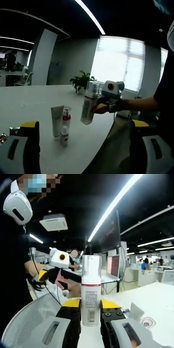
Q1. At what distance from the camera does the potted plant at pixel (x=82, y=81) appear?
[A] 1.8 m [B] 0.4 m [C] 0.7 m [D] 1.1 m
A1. D

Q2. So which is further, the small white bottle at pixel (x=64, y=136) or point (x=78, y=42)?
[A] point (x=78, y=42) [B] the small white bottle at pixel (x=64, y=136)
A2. A

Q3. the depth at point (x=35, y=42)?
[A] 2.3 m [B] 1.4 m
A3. A

